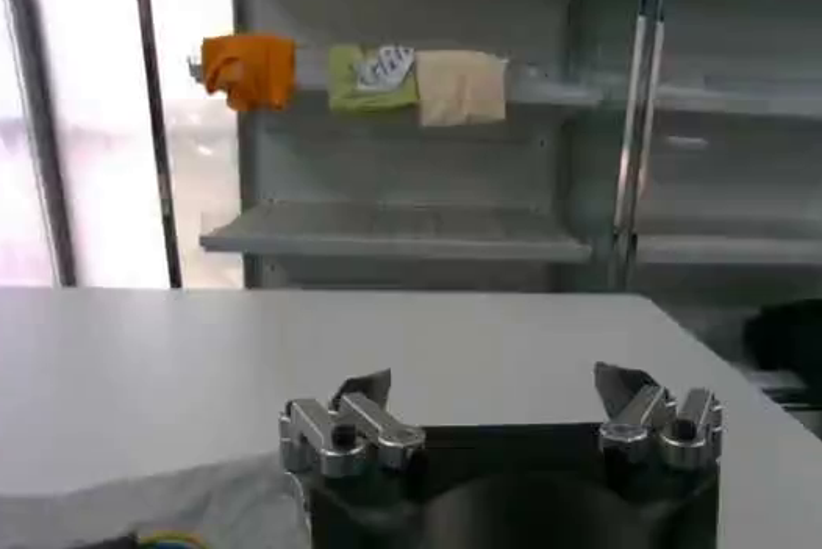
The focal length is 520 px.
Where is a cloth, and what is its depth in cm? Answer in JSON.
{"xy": [247, 60], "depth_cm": 106.3}
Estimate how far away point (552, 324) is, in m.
0.598
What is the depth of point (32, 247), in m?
1.747
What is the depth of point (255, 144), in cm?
147.3
